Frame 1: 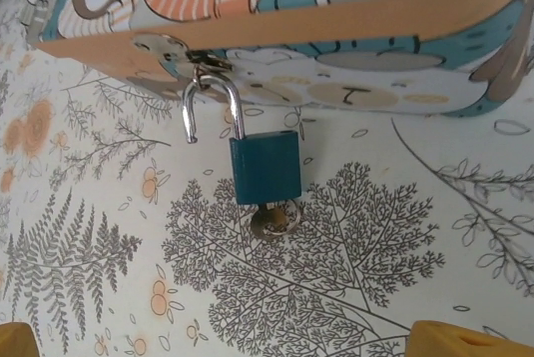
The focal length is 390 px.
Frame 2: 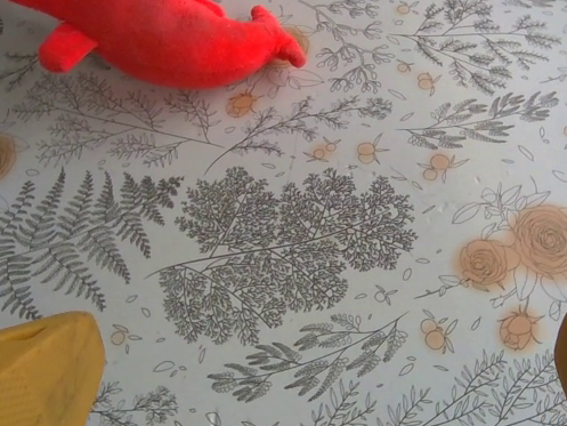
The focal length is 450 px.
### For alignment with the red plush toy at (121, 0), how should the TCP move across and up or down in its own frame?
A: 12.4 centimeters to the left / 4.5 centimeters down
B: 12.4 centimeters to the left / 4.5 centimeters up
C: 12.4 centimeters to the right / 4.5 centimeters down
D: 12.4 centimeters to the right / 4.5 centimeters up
B

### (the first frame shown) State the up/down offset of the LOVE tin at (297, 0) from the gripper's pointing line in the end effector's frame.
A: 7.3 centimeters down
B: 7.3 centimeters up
B

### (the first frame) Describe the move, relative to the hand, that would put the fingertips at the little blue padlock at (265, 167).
1.6 centimeters to the right / 1.9 centimeters up / 6.3 centimeters forward

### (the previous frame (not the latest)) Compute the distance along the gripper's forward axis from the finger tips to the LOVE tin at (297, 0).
1.8 centimeters

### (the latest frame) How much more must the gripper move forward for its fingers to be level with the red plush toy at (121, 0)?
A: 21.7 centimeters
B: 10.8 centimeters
A

